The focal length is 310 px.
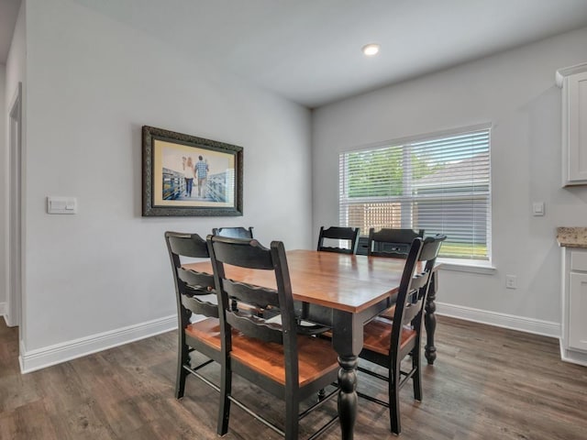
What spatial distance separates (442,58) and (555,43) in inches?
34.4

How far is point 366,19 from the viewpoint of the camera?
2410 mm

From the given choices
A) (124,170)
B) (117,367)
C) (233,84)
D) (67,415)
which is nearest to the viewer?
(67,415)

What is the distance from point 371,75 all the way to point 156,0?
218cm

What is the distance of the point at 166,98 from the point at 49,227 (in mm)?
1439

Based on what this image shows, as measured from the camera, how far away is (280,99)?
3.97 meters

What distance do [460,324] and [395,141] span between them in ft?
6.84

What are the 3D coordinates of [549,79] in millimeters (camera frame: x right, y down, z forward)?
(2221, -1220, 2668)

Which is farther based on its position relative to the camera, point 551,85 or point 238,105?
point 238,105

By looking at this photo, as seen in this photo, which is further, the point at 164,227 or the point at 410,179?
the point at 410,179

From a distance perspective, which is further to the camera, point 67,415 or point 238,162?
point 238,162

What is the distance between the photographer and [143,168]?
262cm

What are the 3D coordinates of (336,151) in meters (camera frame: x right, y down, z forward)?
(0.58, -0.93, 4.21)

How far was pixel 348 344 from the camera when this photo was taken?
118 cm

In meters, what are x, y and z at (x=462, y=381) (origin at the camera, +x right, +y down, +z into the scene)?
(1.07, 1.03, 1.96)

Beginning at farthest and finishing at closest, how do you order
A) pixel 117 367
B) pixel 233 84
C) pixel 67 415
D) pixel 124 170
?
pixel 233 84 → pixel 124 170 → pixel 117 367 → pixel 67 415

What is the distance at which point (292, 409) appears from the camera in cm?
117

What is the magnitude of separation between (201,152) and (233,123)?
1.93 feet

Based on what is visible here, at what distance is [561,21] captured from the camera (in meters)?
2.43

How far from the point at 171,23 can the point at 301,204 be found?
2.52m

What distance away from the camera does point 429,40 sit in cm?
270

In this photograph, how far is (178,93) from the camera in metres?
2.90

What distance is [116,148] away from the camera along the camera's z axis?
2500 millimetres
